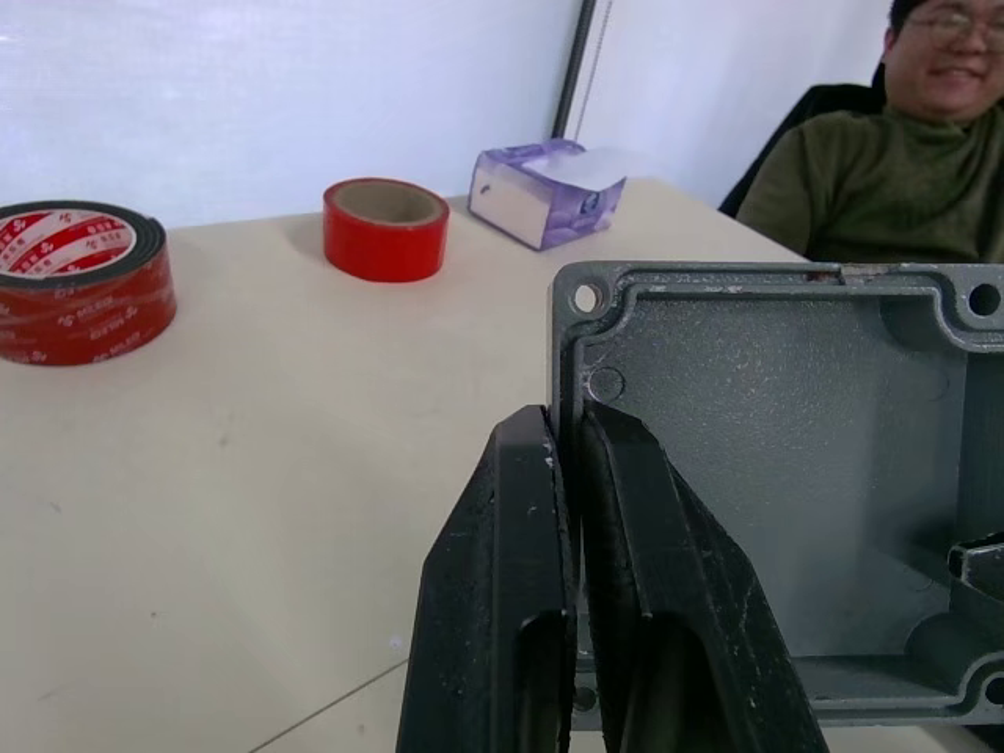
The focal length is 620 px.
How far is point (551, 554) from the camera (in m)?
0.062
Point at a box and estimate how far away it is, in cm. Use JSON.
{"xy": [552, 192], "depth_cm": 54.0}
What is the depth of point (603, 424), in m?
0.083
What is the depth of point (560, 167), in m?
0.567
